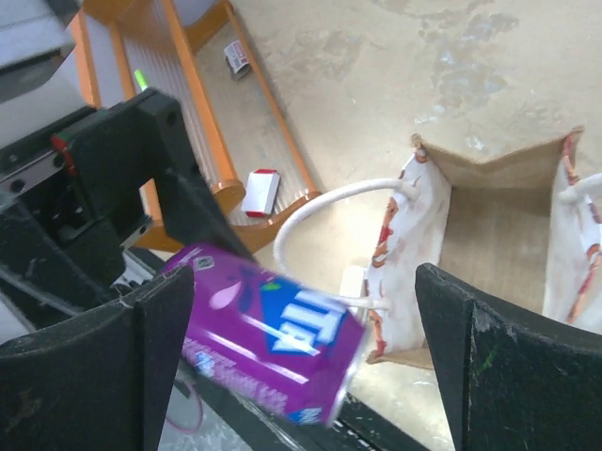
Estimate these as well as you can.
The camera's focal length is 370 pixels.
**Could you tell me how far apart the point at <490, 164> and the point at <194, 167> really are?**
Close to 23.6 cm.

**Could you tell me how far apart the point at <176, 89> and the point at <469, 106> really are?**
Close to 41.1 cm.

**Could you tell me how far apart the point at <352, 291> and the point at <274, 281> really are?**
Close to 28.5 cm.

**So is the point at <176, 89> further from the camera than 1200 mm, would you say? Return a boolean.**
False

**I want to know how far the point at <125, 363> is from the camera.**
The point at <125, 363> sits about 9.3 cm away.

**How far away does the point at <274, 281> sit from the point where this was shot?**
Roughly 19.0 cm from the viewpoint.

